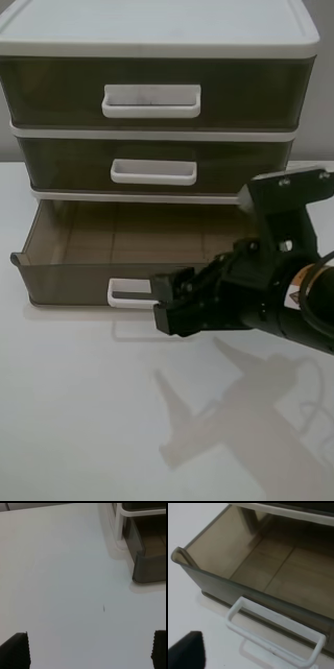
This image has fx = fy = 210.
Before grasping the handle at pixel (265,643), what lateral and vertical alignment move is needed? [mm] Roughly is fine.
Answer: left: 6 millimetres, then down: 60 millimetres
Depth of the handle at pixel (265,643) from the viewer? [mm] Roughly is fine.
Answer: 212 millimetres
